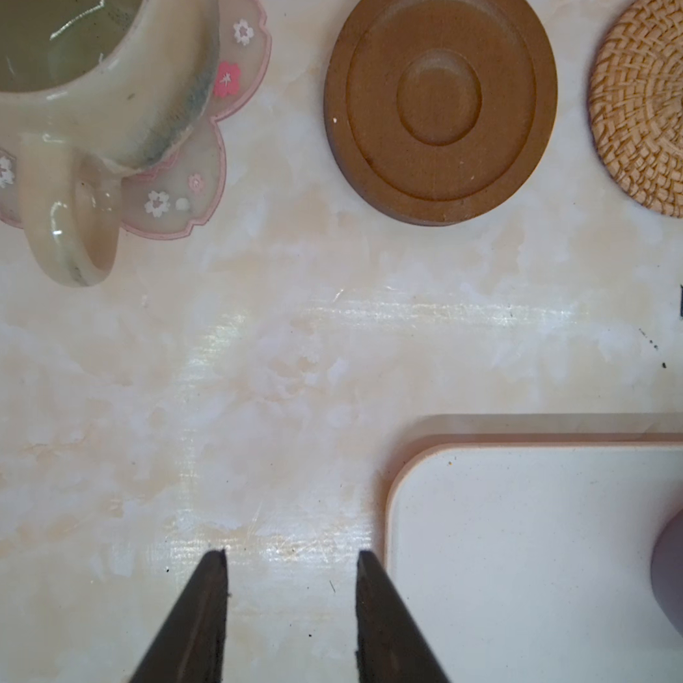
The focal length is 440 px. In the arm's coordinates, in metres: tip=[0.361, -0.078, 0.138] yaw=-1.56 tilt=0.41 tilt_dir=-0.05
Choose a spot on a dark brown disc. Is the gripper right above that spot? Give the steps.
Dark brown disc: at (437, 91)
Spot straight below the gripper: (278, 412)
Offset right in the image ≈ 0.077 m
Offset up in the image ≈ 0.145 m
Image right, in the arm's axes = (cos(yaw), sin(yaw)) = (cos(-1.56), sin(-1.56)) = (0.011, -1.000)
Image up, in the arm's axes = (-sin(yaw), cos(yaw)) = (1.000, 0.011)
Move = offset right × image right + offset up × image up = 0.077 × (0.011, -1.000) + 0.145 × (1.000, 0.011) = (0.146, -0.075) m
Goal = tip + move = (0.361, -0.078) + (0.146, -0.075) = (0.507, -0.153) m
Length of the move = √(0.146² + (-0.075)²) = 0.164 m
Lined up (within 0.02 m)? 0.164 ≥ 0.02, so no
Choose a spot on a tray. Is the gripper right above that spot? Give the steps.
Tray: at (519, 548)
Spot straight below the gripper: (278, 412)
Offset right in the image ≈ 0.126 m
Offset up in the image ≈ -0.070 m
Image right, in the arm's axes = (cos(yaw), sin(yaw)) = (cos(-1.56), sin(-1.56)) = (0.011, -1.000)
Image up, in the arm's axes = (-sin(yaw), cos(yaw)) = (1.000, 0.011)
Move = offset right × image right + offset up × image up = 0.126 × (0.011, -1.000) + (-0.070) × (1.000, 0.011) = (-0.069, -0.127) m
Goal = tip + move = (0.361, -0.078) + (-0.069, -0.127) = (0.292, -0.205) m
Length of the move = √((-0.069)² + (-0.127)²) = 0.145 m
Lined up (within 0.02 m)? 0.145 ≥ 0.02, so no
